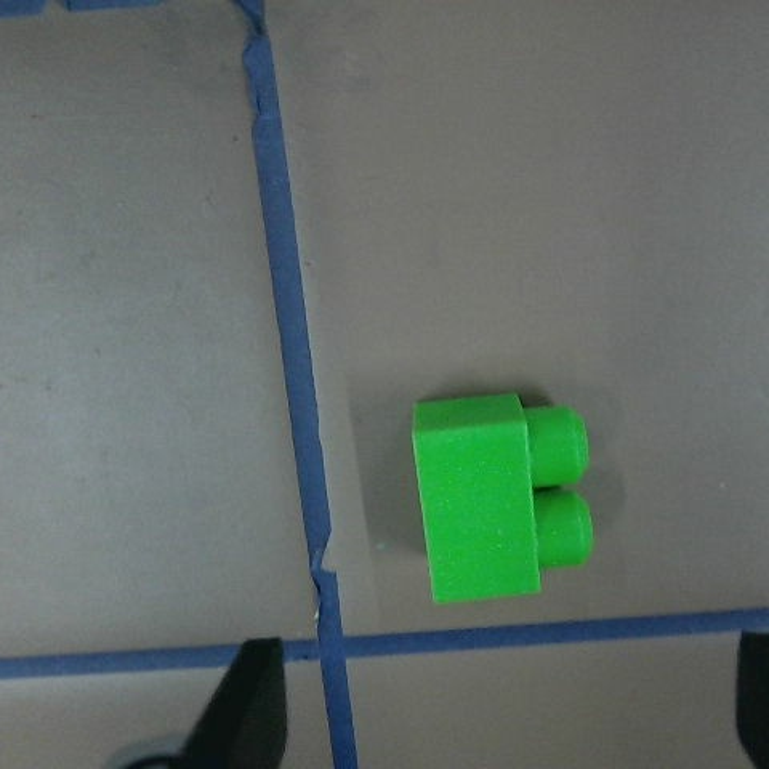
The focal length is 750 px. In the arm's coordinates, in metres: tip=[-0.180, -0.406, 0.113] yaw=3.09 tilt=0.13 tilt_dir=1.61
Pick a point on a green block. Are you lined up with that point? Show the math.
Green block: at (492, 457)
Spot straight below the gripper: (484, 496)
Error right in the image ≈ 0.002 m
Error up in the image ≈ 0.013 m
Image right, in the arm's axes = (cos(yaw), sin(yaw)) = (cos(3.09), sin(3.09)) = (-0.999, 0.052)
Image up, in the arm's axes = (-sin(yaw), cos(yaw)) = (-0.052, -0.999)
Move = error right × image right + error up × image up = 0.002 × (-0.999, 0.052) + 0.013 × (-0.052, -0.999) = (-0.003, -0.013) m
Target = tip + move = (-0.180, -0.406) + (-0.003, -0.013) = (-0.183, -0.419) m
Distance to move = √((-0.003)² + (-0.013)²) = 0.013 m
Lined up (within 0.02 m)? 0.013 < 0.02, so yes
